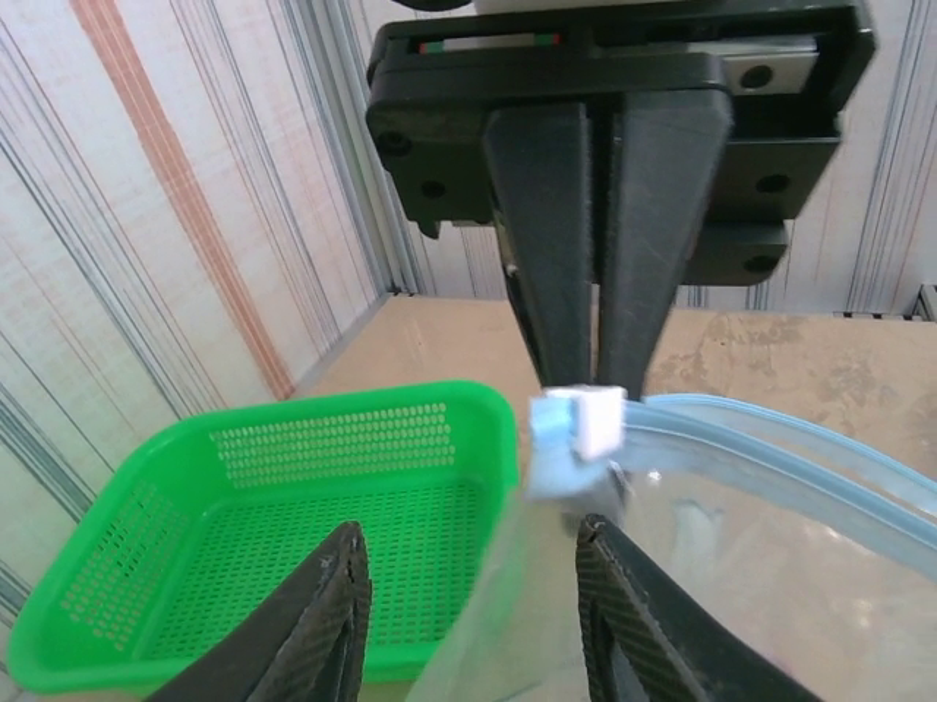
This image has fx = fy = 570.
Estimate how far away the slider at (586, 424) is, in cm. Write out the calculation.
True size ≈ 1.2 cm
Edges: (586, 386), (586, 459)
Apparent size = 459 - 386 = 73 px
Depth = focal length · true size / apparent size = 570 · 1.2 / 73 = 9.4 cm
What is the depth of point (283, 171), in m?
0.74
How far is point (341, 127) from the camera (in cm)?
82.3
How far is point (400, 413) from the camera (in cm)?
55.2
